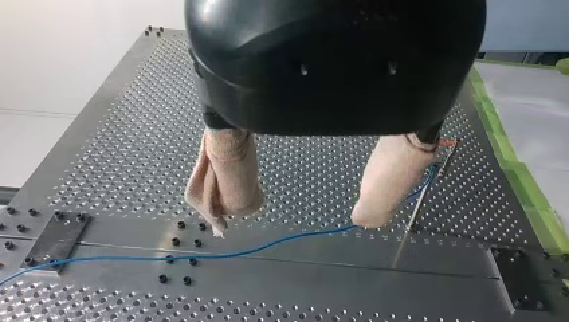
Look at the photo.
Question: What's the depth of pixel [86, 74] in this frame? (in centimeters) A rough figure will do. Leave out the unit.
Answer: 171

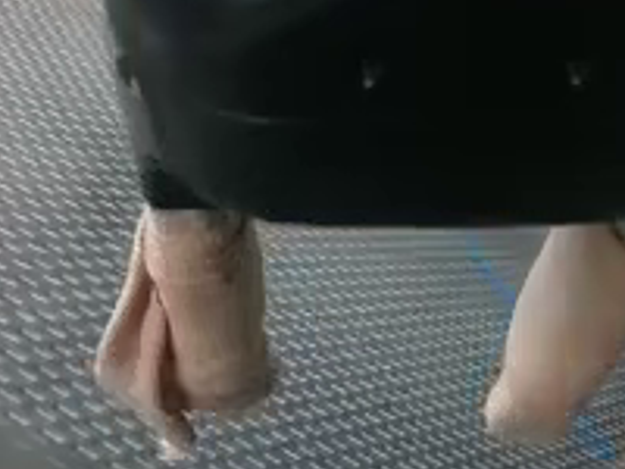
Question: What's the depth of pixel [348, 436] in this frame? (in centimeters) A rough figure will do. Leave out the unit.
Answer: 61

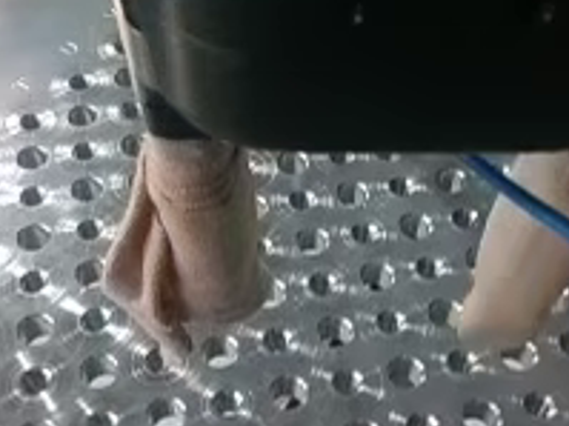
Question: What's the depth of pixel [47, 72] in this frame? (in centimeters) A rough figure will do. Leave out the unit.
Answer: 27

